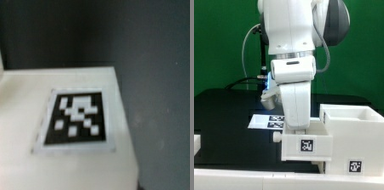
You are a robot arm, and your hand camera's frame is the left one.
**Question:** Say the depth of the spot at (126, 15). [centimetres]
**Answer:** 11.0 cm

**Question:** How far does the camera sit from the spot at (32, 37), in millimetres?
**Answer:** 116 mm

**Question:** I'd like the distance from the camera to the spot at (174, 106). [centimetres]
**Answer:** 13.3 cm

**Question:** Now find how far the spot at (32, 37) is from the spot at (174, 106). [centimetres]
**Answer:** 13.7 cm

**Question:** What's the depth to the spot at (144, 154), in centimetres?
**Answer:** 14.9 cm

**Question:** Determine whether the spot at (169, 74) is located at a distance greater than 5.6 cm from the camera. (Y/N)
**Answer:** Y

